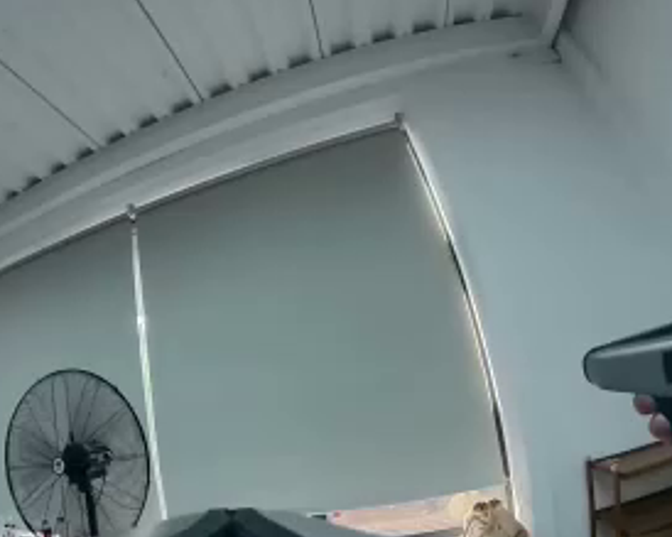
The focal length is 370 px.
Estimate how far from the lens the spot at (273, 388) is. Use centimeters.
Relative to the camera, the spot at (273, 388) sits at a depth of 173.0 centimeters.
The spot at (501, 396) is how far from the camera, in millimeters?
Along the camera's viewing axis, the spot at (501, 396) is 1621 millimeters out.
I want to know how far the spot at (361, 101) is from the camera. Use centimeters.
The distance from the camera to the spot at (361, 101) is 198.3 centimeters.
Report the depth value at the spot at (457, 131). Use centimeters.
The z-distance from the camera to the spot at (457, 131) is 188.1 centimeters.
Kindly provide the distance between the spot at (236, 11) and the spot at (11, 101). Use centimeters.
The segment joining the spot at (236, 11) and the spot at (11, 101) has a length of 125.9 centimeters.
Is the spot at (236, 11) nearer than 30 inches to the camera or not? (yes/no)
No
